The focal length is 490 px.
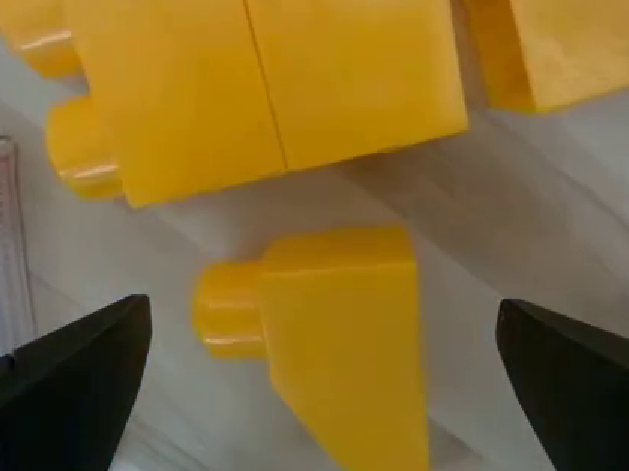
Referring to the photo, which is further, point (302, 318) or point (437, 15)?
point (302, 318)

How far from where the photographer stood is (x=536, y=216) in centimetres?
13.6

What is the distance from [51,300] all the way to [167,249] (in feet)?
0.15

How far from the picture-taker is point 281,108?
102mm

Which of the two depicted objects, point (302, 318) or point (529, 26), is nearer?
point (529, 26)

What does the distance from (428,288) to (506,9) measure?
0.251ft

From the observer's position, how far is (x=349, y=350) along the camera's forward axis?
119mm

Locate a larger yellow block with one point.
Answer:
[236, 72]

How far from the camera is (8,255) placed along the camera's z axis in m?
0.14

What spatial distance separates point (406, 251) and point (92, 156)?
76mm

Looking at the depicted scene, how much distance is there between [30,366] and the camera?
6.8 cm

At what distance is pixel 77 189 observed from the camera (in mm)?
114

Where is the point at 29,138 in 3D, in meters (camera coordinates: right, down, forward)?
(-0.085, -0.029, 0.138)

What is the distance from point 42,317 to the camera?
0.16 m

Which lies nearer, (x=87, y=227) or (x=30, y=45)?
(x=30, y=45)

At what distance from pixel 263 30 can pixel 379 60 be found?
0.02 metres

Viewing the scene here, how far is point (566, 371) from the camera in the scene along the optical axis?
0.09m

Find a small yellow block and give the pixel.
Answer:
(325,335)

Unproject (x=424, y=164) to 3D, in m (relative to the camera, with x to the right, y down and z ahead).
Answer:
(0.029, -0.019, 0.134)
